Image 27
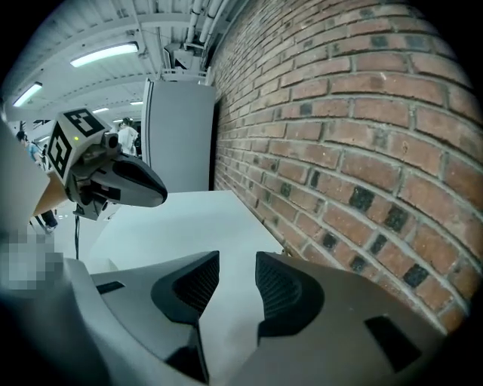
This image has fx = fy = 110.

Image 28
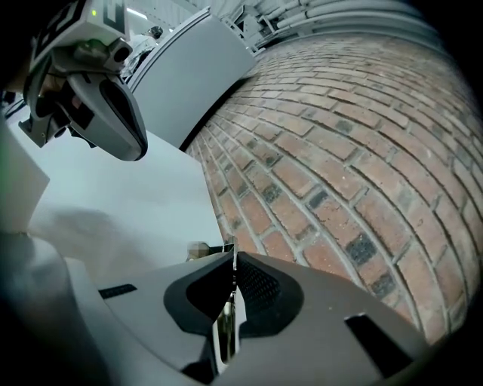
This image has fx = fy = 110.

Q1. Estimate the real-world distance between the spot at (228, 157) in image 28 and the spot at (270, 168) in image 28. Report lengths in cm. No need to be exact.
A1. 20 cm.

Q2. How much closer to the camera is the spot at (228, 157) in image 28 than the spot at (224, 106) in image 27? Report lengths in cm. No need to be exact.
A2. 33 cm.

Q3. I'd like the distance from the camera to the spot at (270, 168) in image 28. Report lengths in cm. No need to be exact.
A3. 28 cm.

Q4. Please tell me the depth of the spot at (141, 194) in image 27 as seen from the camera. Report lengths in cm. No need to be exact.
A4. 12 cm.

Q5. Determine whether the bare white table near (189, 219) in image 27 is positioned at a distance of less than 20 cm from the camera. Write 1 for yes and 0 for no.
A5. 0

